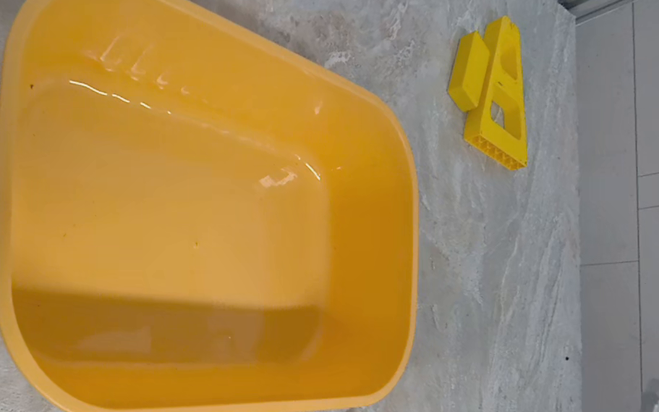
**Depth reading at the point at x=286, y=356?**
309 millimeters

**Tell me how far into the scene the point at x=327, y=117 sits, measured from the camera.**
312 millimeters

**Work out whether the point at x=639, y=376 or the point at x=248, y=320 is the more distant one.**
the point at x=639, y=376

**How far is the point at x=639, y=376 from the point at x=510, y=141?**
359 millimeters

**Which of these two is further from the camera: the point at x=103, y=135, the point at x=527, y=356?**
the point at x=527, y=356

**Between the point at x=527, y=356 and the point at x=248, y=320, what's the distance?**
408 millimeters

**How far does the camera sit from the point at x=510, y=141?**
569 millimeters

